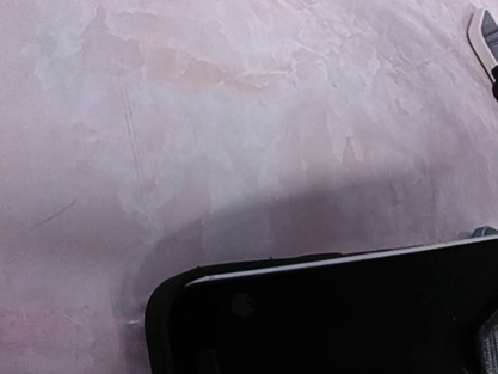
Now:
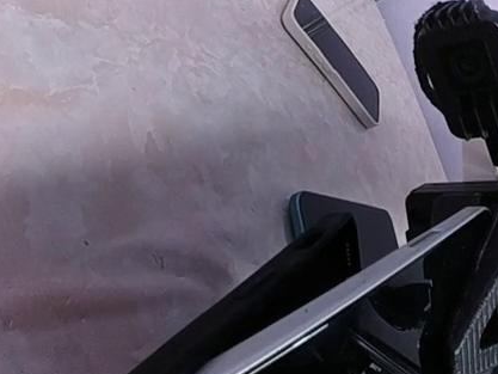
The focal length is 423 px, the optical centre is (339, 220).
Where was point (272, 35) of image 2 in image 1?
[460, 50]
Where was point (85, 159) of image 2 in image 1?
[279, 158]
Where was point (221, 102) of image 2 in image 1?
[417, 115]
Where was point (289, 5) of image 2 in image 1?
[474, 20]
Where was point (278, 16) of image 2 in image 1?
[464, 30]
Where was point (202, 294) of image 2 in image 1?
hidden
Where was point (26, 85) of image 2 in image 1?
[217, 59]
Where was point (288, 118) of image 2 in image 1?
[473, 143]
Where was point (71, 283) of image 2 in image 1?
hidden
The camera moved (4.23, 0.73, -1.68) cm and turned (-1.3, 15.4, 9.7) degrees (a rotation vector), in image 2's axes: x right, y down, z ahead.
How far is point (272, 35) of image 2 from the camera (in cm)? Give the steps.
Match in image 1: (460, 50)
Lens distortion: too large to triangulate
Estimated depth ≈ 32.5 cm
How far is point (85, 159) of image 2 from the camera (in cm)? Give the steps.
Match in image 1: (279, 158)
Lens distortion: too large to triangulate
Estimated depth ≈ 15.3 cm
